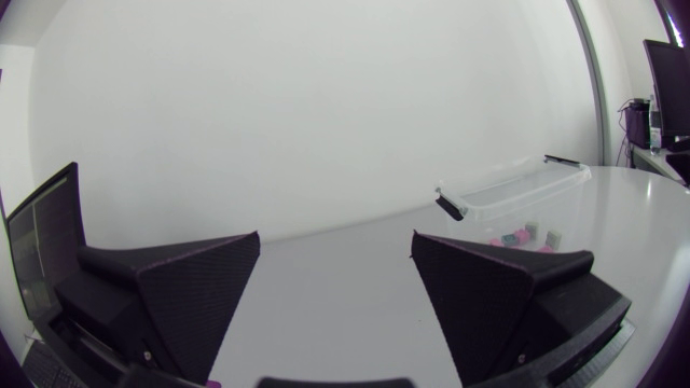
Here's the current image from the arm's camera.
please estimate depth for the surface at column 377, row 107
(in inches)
28.7 in
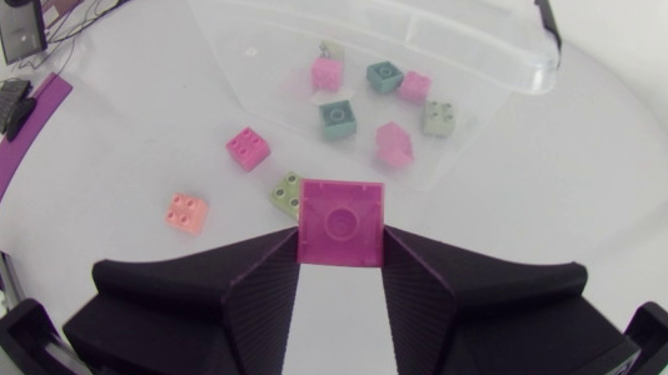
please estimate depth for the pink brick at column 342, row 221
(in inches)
4.0 in
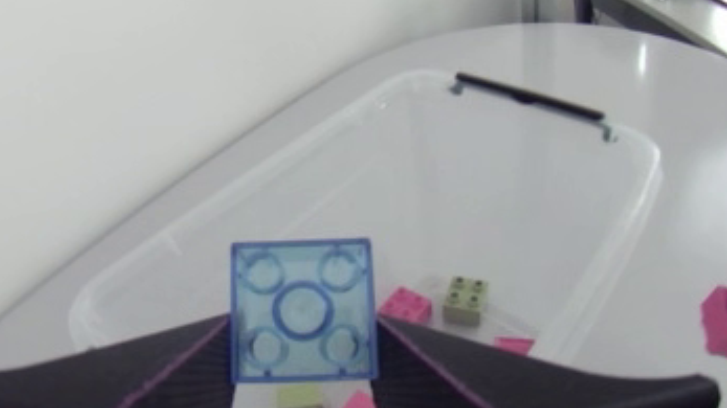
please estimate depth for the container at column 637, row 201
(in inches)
7.8 in
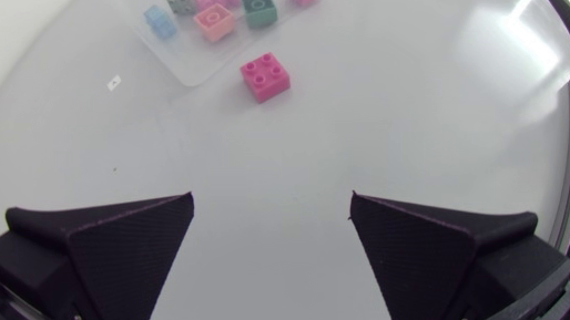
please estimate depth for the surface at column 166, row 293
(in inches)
6.7 in
